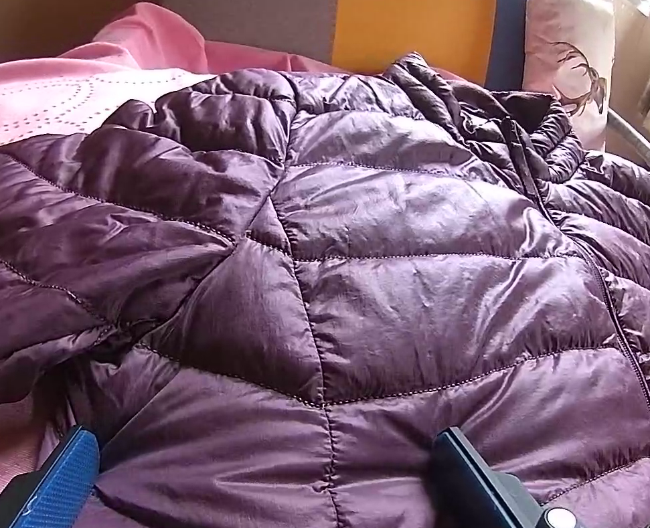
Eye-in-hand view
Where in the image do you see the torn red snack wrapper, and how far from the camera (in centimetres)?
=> The camera can't see the torn red snack wrapper from here.
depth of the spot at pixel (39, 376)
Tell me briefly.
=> About 9 cm.
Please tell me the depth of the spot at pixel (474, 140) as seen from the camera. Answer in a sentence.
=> The camera is 26 cm from the spot at pixel (474, 140).
